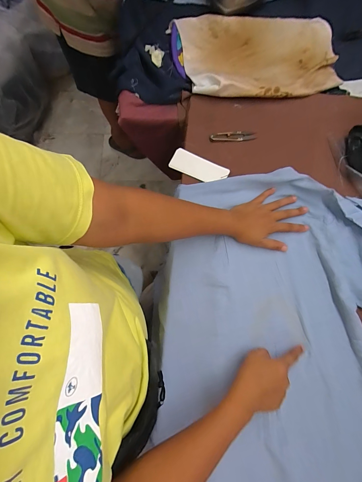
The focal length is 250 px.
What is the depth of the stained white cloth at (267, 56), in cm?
58.9
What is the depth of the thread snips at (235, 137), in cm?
54.5
